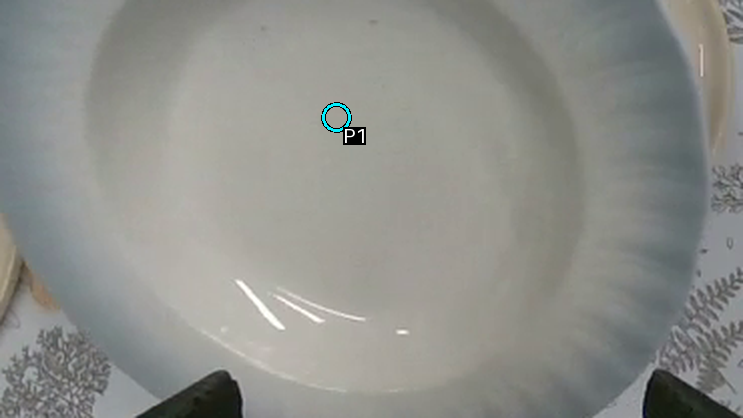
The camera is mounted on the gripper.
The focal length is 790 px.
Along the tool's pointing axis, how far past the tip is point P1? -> Approximately 9.9 cm.
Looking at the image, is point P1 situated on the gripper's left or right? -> Left.
